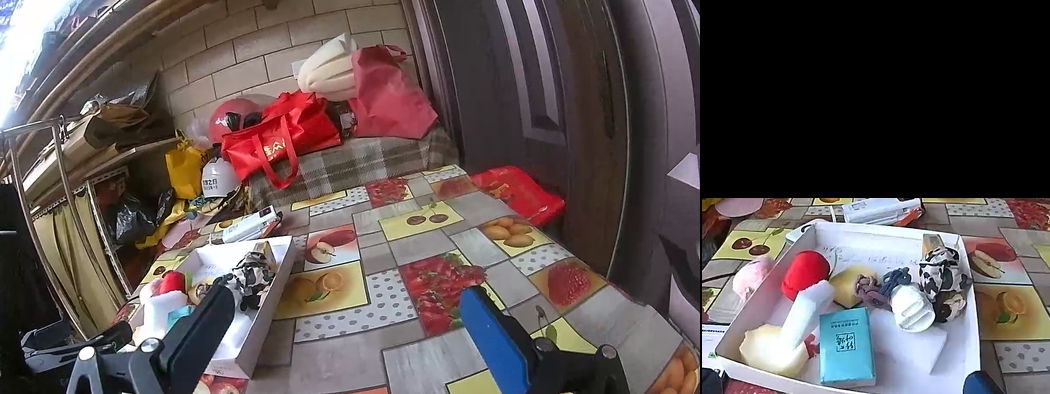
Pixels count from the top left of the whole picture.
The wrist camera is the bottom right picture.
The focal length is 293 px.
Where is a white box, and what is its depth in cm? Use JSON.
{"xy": [881, 210], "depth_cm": 52.7}
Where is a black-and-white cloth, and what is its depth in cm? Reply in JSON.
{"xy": [943, 278], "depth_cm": 31.8}
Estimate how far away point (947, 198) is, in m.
0.63
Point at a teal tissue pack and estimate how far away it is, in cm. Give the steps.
Location: (846, 347)
Endpoints: (819, 350), (872, 345)
Span in pixels = √((872 − 819)² + (350 − 345)²) = 53 px
True span ≈ 5.0 cm
Depth = focal length × true span ÷ span in pixels = 293 × 5.0 ÷ 53 = 27.6 cm
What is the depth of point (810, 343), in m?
0.31
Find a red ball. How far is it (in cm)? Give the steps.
Location: (804, 273)
Endpoints: (781, 286), (825, 257)
Span in pixels = √((825 − 781)² + (286 − 257)²) = 53 px
True span ≈ 6.5 cm
Depth = focal length × true span ÷ span in pixels = 293 × 6.5 ÷ 53 = 35.9 cm
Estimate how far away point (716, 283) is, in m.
0.43
